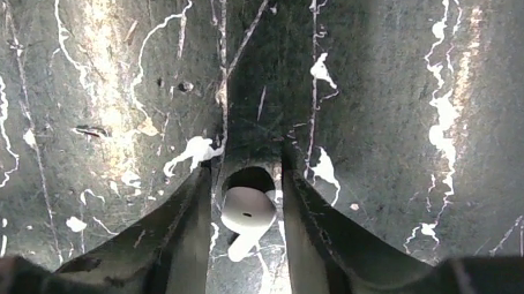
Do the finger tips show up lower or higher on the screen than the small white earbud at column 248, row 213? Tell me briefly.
In the camera image, the finger tips appear higher than the small white earbud at column 248, row 213.
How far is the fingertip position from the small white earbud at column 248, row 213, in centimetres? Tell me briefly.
The small white earbud at column 248, row 213 sits 1.1 centimetres from the gripper's fingertips.
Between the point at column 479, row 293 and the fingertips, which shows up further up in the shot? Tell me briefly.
The fingertips are further up in the shot.
